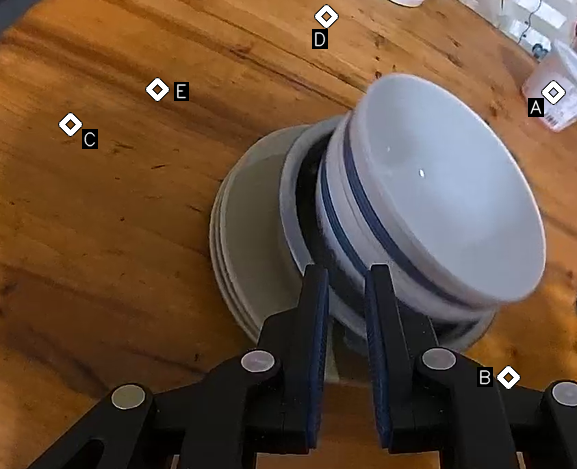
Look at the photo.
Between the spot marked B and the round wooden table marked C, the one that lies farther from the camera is the spot marked B.
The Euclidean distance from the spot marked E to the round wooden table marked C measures 6.2 cm.
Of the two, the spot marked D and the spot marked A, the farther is the spot marked A.
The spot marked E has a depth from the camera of 24.6 cm.
